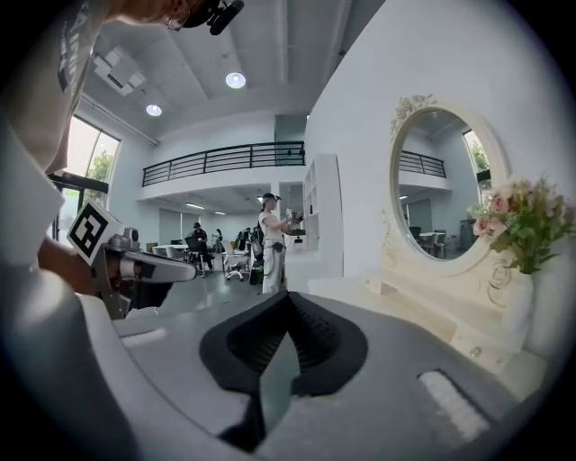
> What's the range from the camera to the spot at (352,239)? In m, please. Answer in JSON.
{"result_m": 1.120}
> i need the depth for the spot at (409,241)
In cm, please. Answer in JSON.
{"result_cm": 48.5}
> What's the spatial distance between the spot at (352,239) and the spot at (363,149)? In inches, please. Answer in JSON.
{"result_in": 28.5}
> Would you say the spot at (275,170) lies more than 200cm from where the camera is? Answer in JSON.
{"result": true}
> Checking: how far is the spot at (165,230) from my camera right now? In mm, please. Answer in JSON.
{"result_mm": 4225}
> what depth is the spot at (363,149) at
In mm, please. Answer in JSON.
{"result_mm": 825}
